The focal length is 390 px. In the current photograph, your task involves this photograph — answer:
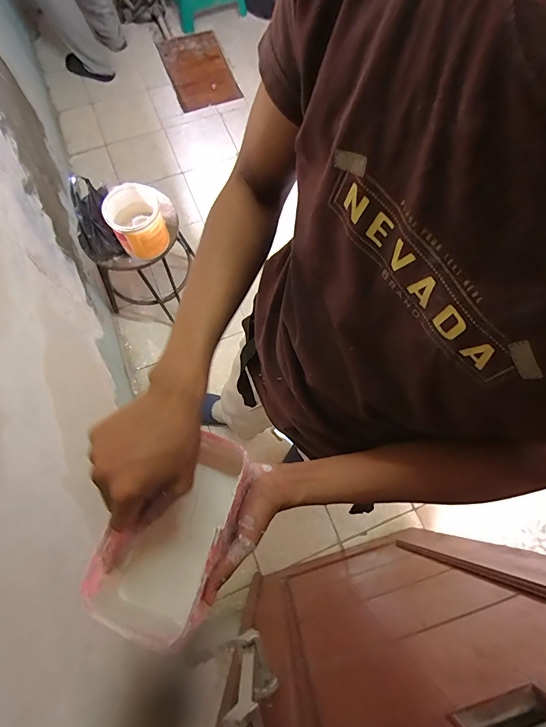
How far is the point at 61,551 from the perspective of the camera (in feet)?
2.278

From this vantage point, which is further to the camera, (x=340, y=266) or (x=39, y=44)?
(x=39, y=44)

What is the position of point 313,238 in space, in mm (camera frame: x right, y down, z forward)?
(33, -102, 319)

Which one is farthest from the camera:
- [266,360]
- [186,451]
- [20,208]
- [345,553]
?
[345,553]

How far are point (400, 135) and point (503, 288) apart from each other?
3.93 inches

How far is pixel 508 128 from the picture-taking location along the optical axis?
0.547 ft

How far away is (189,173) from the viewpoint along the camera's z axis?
6.229 ft

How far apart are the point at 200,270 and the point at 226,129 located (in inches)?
74.73

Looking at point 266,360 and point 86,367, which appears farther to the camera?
point 86,367

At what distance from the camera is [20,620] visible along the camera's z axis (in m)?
0.535

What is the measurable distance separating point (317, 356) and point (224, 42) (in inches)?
97.91

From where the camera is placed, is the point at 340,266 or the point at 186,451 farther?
the point at 186,451

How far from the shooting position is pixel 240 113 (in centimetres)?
199.3

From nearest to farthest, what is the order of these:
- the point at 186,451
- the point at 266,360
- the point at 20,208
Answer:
the point at 186,451
the point at 266,360
the point at 20,208

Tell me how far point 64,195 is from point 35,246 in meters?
0.582

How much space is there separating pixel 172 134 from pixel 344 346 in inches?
80.68

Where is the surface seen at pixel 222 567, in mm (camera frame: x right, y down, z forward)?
(-49, 197, 379)

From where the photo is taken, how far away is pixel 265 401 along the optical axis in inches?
22.27

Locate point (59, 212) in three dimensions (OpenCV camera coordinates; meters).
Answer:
(-0.796, -0.563, 1.468)

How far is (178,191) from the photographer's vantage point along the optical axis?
6.163ft

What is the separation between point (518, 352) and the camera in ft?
0.725

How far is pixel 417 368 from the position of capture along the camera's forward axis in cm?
29.1

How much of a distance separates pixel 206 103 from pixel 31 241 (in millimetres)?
1480
